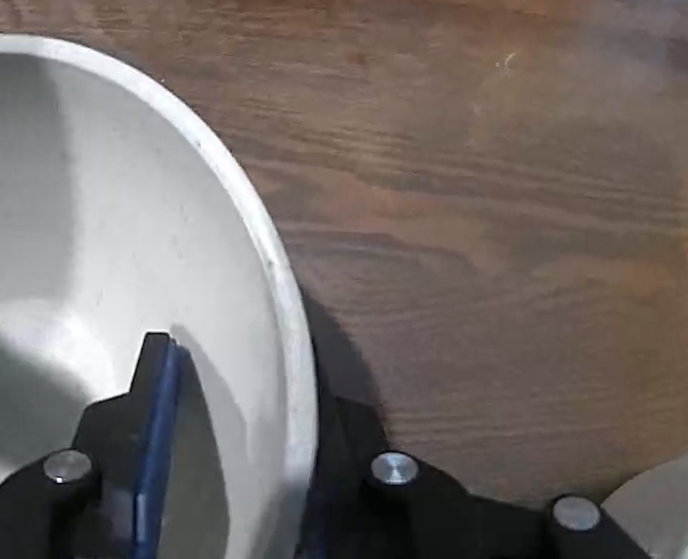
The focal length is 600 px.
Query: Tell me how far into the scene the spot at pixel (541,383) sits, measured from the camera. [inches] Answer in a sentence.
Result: Along the camera's viewing axis, the spot at pixel (541,383) is 6.2 inches out.
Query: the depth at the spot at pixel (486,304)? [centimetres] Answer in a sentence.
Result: The estimated depth of the spot at pixel (486,304) from the camera is 16.5 centimetres.
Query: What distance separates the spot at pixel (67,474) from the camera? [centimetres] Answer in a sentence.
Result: The distance from the camera to the spot at pixel (67,474) is 7.4 centimetres.
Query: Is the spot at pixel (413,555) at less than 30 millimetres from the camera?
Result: No
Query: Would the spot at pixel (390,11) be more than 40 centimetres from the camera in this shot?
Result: No
